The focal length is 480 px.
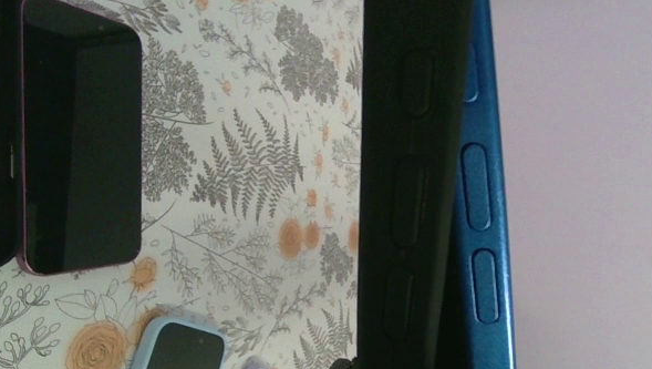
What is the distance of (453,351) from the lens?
0.075m

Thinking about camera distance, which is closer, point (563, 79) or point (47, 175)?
point (47, 175)

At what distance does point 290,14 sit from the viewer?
0.489m

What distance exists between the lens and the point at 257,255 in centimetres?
43.5

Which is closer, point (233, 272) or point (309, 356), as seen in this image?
point (233, 272)

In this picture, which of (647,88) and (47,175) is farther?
(647,88)

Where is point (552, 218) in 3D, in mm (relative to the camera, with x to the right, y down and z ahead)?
(341, 51, 685)

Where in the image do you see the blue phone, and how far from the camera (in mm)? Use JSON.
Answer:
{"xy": [486, 201], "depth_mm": 72}

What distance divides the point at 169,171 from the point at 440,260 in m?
0.316

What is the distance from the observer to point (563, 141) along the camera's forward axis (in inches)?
26.75

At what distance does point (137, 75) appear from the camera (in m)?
0.319

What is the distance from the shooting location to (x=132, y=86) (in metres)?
0.315

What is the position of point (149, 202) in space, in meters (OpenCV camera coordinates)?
(-0.117, 0.012, 0.336)

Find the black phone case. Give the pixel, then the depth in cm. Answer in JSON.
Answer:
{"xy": [416, 167], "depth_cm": 5.8}

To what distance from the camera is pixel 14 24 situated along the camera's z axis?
0.852ft

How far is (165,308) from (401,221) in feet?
1.053

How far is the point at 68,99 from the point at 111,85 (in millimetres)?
29

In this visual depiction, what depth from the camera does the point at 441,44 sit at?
54mm

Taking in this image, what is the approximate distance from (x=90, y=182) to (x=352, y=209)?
35.4 centimetres

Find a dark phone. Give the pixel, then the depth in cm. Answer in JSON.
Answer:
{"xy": [79, 134], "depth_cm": 28.6}
